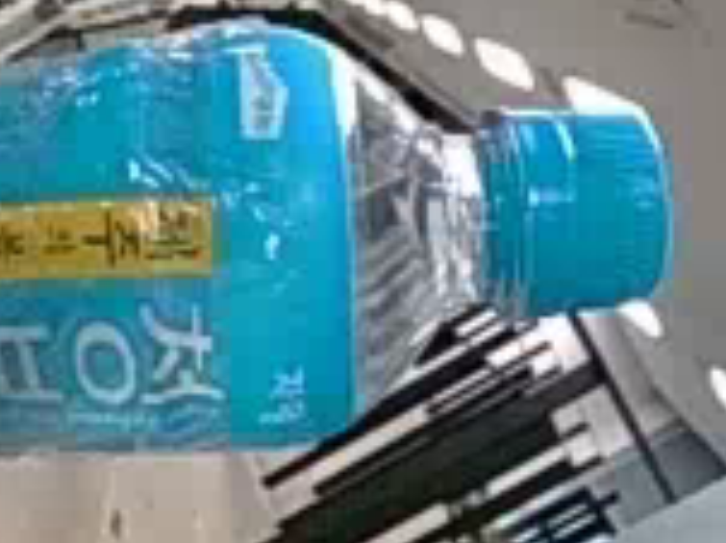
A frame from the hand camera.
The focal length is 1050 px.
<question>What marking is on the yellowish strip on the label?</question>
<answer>Dark writing</answer>
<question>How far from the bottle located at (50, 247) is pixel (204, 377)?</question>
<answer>Around 0.9 inches</answer>
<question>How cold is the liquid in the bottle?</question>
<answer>Can't tell from the photo</answer>
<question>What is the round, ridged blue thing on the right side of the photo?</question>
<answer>A bottle cap</answer>
